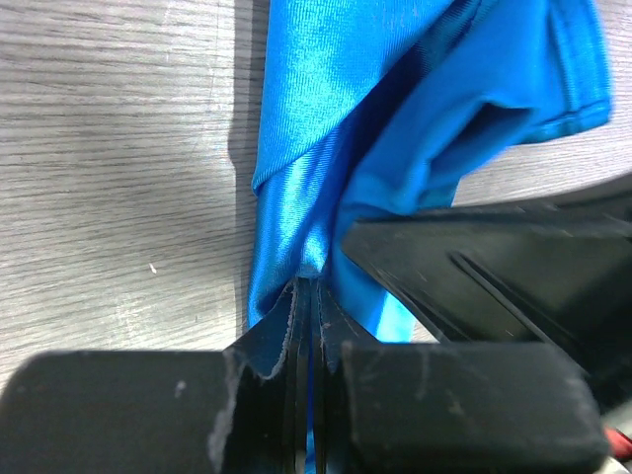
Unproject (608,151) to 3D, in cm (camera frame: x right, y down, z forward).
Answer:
(18.2, -5.5, 23.9)

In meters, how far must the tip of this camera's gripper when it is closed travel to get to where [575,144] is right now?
0.175

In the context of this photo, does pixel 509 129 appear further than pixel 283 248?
No

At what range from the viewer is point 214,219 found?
0.393 feet

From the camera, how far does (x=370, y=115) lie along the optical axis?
0.126 metres

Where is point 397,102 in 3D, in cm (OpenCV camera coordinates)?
(2.7, -4.5, 12.8)

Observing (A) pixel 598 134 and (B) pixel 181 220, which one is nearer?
(B) pixel 181 220

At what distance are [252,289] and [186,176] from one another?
0.160 ft

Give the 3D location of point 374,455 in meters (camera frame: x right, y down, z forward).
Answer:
(0.004, 0.016, 0.029)

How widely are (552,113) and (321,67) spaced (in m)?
0.062

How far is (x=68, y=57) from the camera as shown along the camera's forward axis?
81 millimetres

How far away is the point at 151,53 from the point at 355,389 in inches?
3.48

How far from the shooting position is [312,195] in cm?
12.8

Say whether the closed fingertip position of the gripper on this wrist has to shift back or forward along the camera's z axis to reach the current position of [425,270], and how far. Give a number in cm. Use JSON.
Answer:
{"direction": "back", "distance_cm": 2.4}

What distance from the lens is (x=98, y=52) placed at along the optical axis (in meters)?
0.083

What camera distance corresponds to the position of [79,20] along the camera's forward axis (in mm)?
78

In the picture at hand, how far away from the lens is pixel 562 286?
0.359 ft

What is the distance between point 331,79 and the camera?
4.22 inches

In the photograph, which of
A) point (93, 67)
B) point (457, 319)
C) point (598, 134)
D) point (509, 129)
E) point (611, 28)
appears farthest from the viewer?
point (598, 134)

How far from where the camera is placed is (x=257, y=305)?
0.463ft

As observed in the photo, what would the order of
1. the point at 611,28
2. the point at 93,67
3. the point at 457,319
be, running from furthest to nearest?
1. the point at 611,28
2. the point at 457,319
3. the point at 93,67

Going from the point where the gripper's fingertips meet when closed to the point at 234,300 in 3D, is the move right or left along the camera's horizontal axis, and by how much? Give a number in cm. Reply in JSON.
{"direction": "left", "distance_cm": 2.7}

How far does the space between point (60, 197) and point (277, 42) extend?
0.216 ft

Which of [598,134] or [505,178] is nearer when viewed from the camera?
[505,178]

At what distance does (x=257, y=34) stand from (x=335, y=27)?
0.067ft

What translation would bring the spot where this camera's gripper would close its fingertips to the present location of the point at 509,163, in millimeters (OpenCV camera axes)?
(97, -55, 39)

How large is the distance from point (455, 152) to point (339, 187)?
3.9 cm
